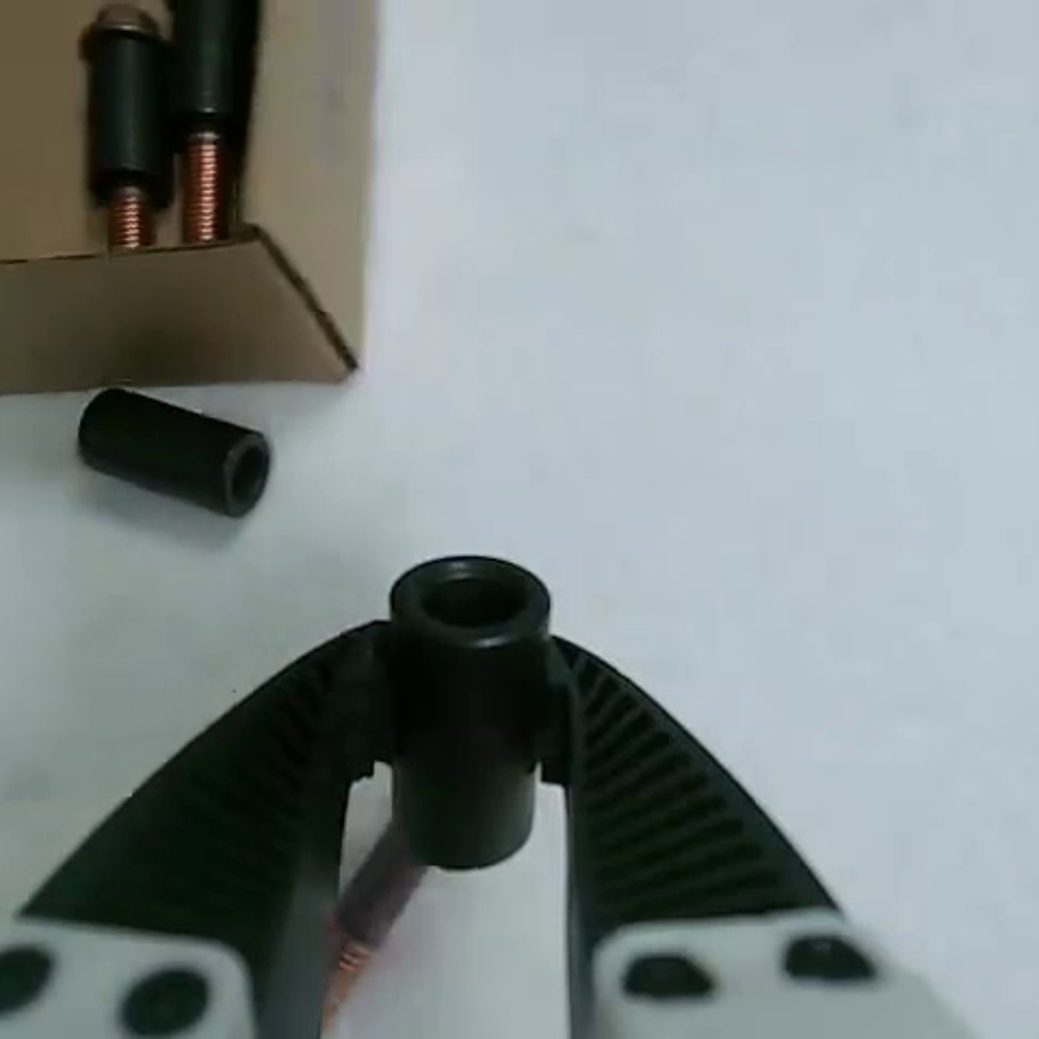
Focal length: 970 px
If the robot picked up the white worktop near (825, 325), would it need to carry it left or right to reach the black sleeve near (472, 717)?
=> Left.
Someone wants to drag the loose sleeve near (178, 453) to the white worktop near (825, 325). Do they drag it right or left in the picture?
=> Right.
Should the white worktop near (825, 325) go down or up in the frame in order to reach the black sleeve near (472, 717)?
=> Down.
To reach the black sleeve near (472, 717), which is stationary, would the loose sleeve near (178, 453) move closer to the camera or farther from the camera?
=> Closer.
To drag the black sleeve near (472, 717) across to the loose sleeve near (178, 453), does it go up or down in the image?
=> Up.
Does the loose sleeve near (178, 453) measure less than 4.1 cm in width?
=> Yes.
